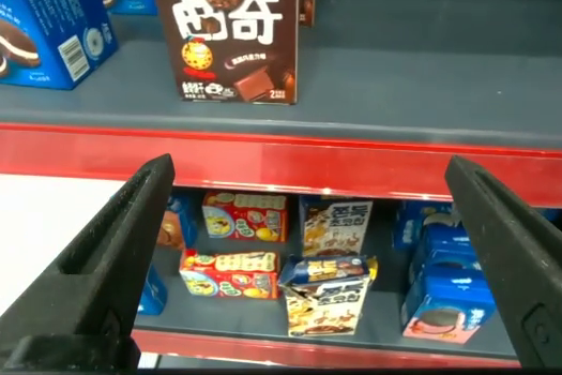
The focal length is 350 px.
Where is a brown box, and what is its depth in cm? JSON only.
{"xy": [231, 27], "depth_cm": 21.5}
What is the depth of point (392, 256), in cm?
60.0
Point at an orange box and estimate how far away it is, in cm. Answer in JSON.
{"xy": [229, 274], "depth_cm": 50.7}
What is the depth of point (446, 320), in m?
0.463
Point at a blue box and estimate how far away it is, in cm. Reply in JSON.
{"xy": [29, 38], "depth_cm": 24.1}
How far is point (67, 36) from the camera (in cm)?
25.8
